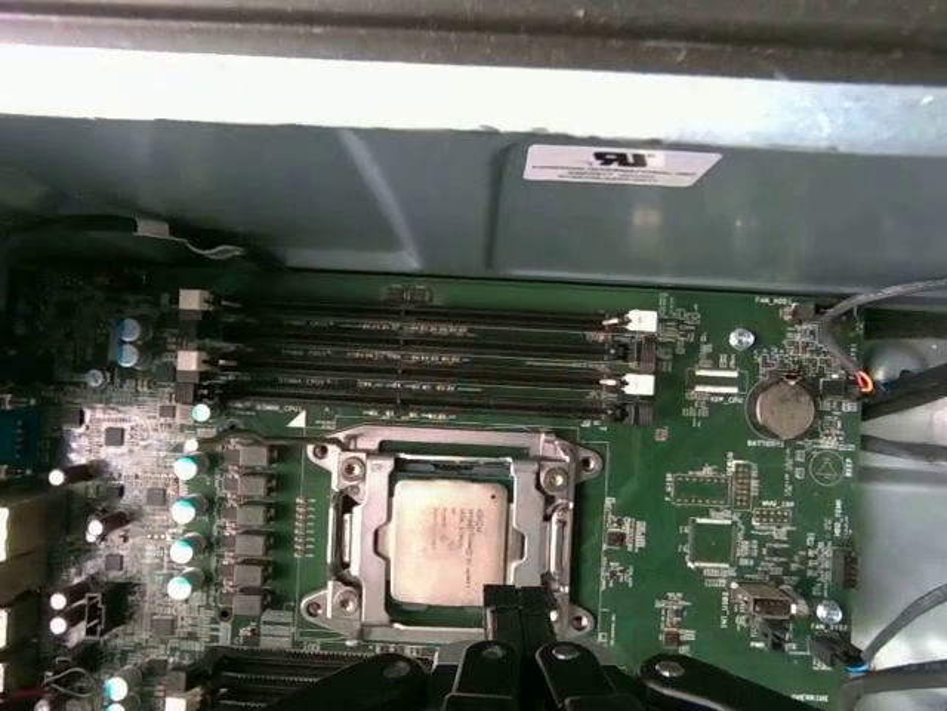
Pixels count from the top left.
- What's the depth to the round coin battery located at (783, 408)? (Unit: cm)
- 20cm
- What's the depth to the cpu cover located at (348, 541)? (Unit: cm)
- 20cm
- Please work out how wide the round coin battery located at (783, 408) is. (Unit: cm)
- 2cm
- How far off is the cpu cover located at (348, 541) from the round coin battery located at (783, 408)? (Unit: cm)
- 16cm
